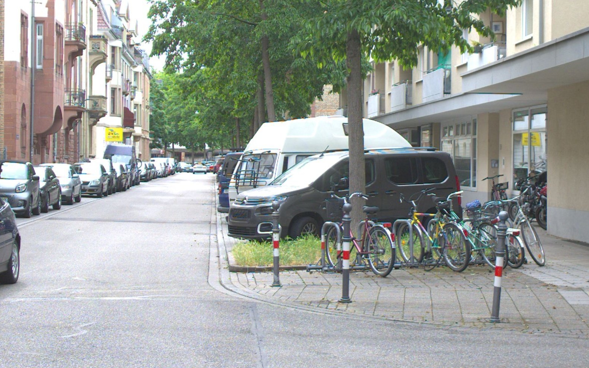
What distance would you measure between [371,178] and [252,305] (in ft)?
25.0

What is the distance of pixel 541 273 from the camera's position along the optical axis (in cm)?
1689

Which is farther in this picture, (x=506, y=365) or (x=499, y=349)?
(x=499, y=349)

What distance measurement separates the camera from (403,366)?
9282mm

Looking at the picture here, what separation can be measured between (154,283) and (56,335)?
5074 mm

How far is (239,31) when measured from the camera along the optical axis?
43.1 m

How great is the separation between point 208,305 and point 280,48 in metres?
29.9

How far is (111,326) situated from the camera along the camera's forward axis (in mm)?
11249

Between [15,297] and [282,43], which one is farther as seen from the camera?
[282,43]

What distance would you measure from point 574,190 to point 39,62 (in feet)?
118

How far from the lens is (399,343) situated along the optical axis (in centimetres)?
1067

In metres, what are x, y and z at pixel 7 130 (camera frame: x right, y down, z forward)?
(-10.65, -1.95, 47.45)

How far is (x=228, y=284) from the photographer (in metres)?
15.7

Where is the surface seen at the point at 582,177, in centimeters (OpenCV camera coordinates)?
(547, -11, 2459)

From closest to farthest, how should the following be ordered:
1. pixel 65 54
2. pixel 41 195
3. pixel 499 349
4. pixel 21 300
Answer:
pixel 499 349, pixel 21 300, pixel 41 195, pixel 65 54

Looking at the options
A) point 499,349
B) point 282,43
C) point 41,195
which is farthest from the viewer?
point 282,43

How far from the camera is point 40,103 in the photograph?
56.7m

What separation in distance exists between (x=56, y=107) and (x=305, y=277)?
42358 millimetres

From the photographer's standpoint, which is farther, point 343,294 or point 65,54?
point 65,54

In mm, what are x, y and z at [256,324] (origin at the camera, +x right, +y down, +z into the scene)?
(-343, 1252, 11531)

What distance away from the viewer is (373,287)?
50.9 feet

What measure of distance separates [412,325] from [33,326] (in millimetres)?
3502

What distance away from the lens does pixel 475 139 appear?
4171 cm
